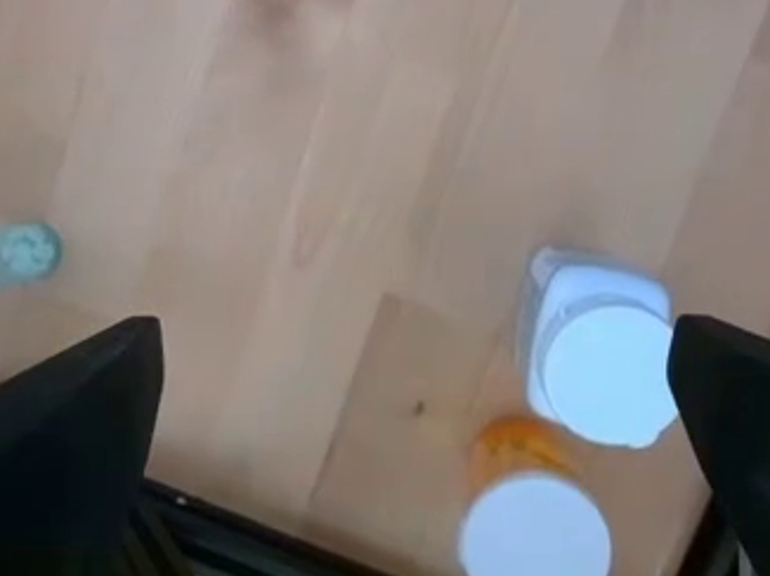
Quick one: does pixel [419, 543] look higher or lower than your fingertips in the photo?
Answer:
lower
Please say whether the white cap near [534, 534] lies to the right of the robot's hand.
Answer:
yes
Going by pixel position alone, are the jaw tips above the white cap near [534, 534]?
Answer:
yes
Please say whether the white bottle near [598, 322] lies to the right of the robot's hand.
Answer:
yes
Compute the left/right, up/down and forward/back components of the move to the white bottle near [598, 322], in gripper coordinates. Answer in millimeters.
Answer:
right 60, down 41, forward 89
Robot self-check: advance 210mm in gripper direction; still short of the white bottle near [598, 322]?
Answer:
no
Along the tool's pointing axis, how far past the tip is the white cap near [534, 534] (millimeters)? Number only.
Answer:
88
